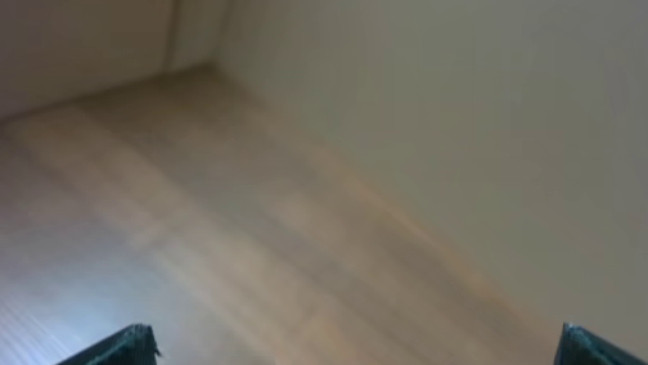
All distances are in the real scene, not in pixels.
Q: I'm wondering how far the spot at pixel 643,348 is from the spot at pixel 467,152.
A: 44.0 centimeters.
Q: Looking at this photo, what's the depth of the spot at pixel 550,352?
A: 65.2 centimeters.
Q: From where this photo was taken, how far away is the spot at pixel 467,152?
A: 65.8 centimeters.
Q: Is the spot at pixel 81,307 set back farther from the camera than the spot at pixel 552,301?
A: Nope.
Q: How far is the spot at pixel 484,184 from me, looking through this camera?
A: 66.5 centimeters.
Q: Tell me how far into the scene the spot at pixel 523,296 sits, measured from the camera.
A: 71.0 centimeters.
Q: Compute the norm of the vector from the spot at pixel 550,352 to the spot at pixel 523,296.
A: 10.1 centimeters.
